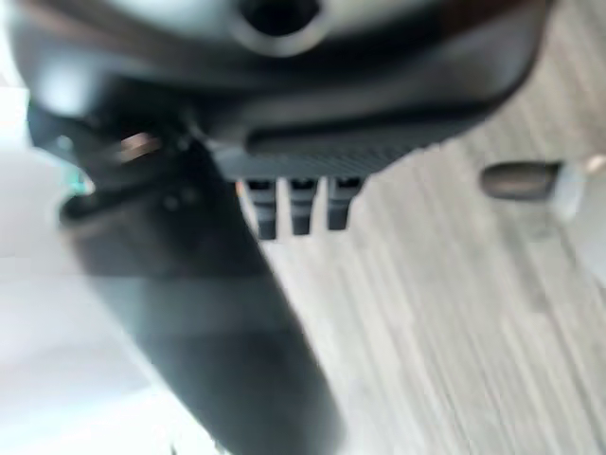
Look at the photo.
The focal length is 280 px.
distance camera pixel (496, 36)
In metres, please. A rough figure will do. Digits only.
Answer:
0.05
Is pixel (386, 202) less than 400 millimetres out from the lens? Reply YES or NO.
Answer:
NO
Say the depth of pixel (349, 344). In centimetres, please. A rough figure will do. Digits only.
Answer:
106
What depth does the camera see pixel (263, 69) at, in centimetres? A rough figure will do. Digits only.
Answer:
5
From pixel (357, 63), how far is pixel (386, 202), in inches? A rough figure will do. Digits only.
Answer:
30
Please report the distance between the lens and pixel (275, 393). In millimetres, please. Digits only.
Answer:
76
